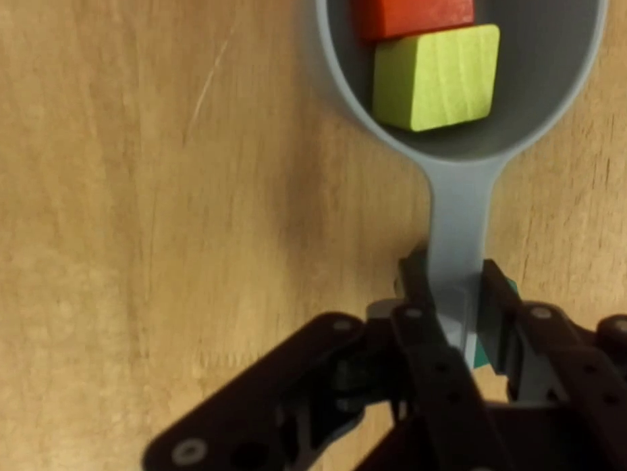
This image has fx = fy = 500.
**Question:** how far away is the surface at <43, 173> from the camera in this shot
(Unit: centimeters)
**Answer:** Around 18.7 centimeters.

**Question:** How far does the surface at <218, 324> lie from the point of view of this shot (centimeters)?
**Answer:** 20.3 centimeters, roughly.

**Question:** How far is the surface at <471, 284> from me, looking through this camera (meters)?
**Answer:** About 0.154 meters from the camera.

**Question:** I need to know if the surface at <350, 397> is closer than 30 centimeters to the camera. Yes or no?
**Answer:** yes

